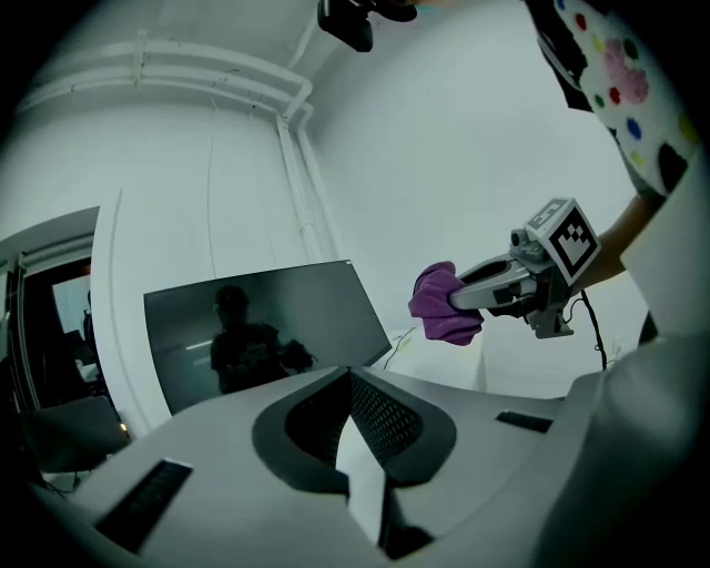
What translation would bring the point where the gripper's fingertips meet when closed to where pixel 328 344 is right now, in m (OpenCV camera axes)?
(-0.073, 0.120, 0.337)

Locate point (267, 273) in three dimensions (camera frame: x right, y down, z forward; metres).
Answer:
(-0.231, -0.025, 0.430)

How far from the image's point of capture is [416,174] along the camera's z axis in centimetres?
93.5

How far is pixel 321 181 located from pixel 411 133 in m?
0.75

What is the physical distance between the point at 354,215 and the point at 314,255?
0.52m

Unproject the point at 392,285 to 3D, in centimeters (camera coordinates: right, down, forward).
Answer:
(26.9, 2.2, 111.4)

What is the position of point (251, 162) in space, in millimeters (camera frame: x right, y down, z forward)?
(-680, -808, 881)

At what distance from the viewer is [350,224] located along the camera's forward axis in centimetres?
125.5

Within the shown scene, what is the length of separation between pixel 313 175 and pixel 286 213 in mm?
461

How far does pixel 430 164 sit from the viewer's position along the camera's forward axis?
2.870ft

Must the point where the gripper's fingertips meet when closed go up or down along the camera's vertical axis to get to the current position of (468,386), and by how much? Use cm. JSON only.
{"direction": "down", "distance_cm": 24.1}

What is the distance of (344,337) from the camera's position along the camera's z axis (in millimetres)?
486

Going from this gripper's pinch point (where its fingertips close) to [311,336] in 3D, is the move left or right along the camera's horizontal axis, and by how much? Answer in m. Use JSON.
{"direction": "left", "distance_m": 0.118}

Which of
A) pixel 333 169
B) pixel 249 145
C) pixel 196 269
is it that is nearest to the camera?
pixel 196 269

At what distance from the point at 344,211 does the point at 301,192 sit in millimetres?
384

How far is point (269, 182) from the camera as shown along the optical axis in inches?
37.22

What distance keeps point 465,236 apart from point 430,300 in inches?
33.84

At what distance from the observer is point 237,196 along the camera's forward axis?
2.567 feet

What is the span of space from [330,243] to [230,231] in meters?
0.63

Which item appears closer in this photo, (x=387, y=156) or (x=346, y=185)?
(x=387, y=156)

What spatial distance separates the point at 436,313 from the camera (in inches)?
8.53

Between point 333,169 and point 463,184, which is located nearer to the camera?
point 463,184

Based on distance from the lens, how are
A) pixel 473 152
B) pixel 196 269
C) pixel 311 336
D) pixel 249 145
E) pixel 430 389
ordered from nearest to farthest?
pixel 430 389 < pixel 311 336 < pixel 196 269 < pixel 473 152 < pixel 249 145

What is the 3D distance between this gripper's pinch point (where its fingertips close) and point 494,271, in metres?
0.23

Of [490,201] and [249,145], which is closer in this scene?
[490,201]

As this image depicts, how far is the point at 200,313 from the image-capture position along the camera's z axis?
0.29 m

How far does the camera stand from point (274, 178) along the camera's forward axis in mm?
984
